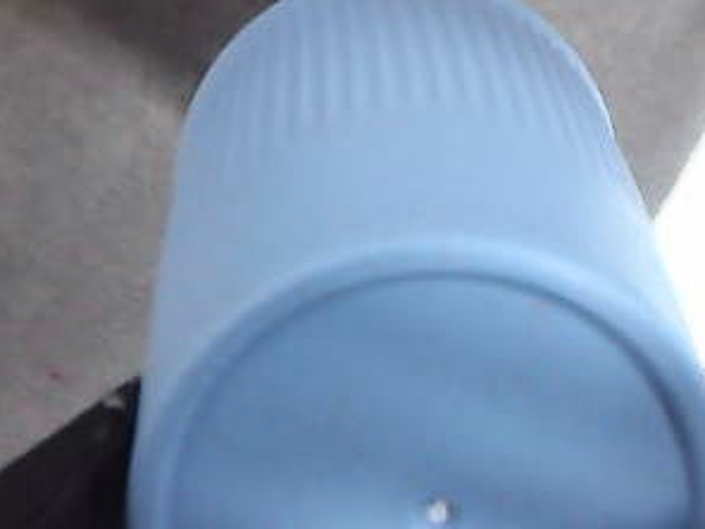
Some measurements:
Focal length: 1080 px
Input: From where this photo was taken, how far away is the spot at pixel (x=656, y=368)? Use millimetres. Just the number.
Output: 96
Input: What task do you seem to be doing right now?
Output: I can't be sure from this one view, but I may be reaching for or handling the blue object in front of me.
Input: How far is the ribbed blue cup at pixel (x=420, y=365) from where the picture was taken? Use millimetres. Just the number.
Output: 97
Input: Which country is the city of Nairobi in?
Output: Kenya
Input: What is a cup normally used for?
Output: A cup is normally used for holding drinks.
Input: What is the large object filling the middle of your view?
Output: It looks like a blue plastic cup with its base facing the camera.
Input: Of the spot at pixel (x=513, y=351) and the spot at pixel (x=75, y=22), which lies nearer to the camera?
Output: spot at pixel (x=513, y=351)
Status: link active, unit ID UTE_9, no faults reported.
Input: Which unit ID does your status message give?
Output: The unit ID is UTE_9.
